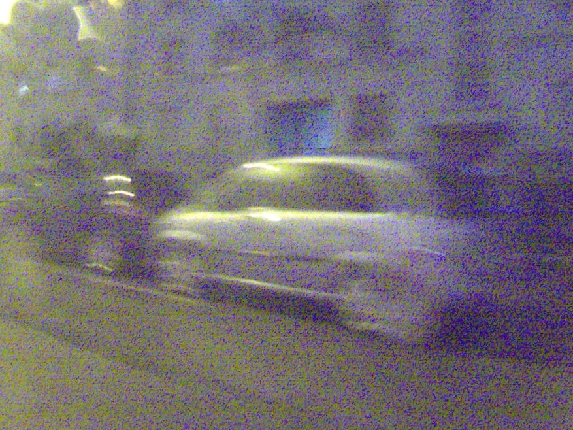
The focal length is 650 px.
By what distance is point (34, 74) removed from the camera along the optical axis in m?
36.3

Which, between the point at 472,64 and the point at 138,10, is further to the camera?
the point at 138,10

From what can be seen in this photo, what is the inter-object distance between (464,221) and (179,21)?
24650 millimetres

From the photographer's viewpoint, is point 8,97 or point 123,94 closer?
point 123,94

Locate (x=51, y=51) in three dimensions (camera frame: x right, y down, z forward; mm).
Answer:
(-12878, -8657, 35041)

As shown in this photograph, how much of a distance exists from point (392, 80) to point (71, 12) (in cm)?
2060

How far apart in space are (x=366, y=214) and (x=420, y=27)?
52.2 ft

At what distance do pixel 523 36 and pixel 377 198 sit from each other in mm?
14356

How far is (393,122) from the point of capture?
20923 mm

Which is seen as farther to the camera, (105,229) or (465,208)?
(105,229)

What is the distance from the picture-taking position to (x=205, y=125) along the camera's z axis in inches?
1061

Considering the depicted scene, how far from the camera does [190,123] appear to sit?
27.5 meters

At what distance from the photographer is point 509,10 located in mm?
18243

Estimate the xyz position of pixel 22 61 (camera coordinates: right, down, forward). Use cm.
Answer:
(-1536, -866, 3727)

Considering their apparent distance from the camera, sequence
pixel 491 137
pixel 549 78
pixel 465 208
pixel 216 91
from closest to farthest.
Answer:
pixel 465 208, pixel 549 78, pixel 491 137, pixel 216 91

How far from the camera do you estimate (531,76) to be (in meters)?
17.9

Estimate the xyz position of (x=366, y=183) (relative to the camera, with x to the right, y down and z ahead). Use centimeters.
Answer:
(72, -27, 582)

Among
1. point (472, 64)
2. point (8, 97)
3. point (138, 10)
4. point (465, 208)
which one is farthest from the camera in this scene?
point (8, 97)

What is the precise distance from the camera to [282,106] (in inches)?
966

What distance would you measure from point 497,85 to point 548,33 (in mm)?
2024

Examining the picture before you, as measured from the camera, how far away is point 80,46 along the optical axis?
109ft

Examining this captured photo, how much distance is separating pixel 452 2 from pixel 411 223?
16.2 metres

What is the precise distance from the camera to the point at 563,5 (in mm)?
17354
